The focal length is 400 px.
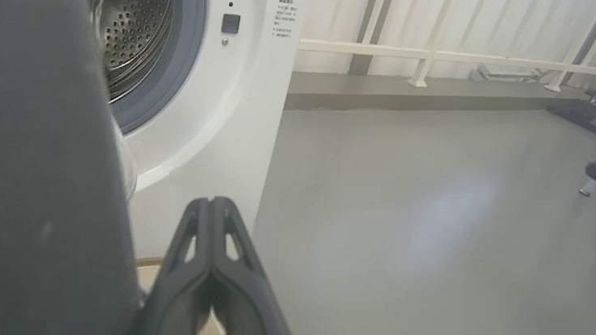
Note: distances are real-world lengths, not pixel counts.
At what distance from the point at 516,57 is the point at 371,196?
48.63 inches

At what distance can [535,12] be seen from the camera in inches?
70.94

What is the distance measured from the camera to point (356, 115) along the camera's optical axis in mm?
1591

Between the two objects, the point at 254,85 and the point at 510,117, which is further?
the point at 510,117

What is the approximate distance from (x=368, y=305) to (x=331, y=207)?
0.290 metres

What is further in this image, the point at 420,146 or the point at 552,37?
the point at 552,37

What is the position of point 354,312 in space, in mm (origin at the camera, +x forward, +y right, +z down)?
(766, 96, 258)

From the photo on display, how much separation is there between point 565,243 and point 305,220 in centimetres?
67.7

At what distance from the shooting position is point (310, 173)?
3.773 feet

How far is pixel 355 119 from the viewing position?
1.543 m

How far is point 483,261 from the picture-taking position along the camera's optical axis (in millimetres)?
993

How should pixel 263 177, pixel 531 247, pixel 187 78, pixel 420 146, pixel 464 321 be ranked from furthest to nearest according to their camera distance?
pixel 420 146
pixel 531 247
pixel 464 321
pixel 263 177
pixel 187 78

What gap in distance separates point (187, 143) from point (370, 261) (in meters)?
0.518

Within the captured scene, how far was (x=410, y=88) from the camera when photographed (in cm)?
178.0

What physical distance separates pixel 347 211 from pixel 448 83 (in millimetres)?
1114

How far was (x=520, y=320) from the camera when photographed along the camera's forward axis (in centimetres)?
86.5

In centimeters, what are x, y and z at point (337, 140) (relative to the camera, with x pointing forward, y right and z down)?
(136.3, 12.5, -8.8)

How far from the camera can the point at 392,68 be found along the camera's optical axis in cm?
182.8

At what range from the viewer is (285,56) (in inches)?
20.28

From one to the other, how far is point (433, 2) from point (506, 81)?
2.126ft

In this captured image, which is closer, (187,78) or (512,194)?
(187,78)

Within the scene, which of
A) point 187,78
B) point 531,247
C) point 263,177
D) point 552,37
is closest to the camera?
point 187,78

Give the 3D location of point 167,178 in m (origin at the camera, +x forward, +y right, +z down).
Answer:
(0.534, -0.179, 0.017)
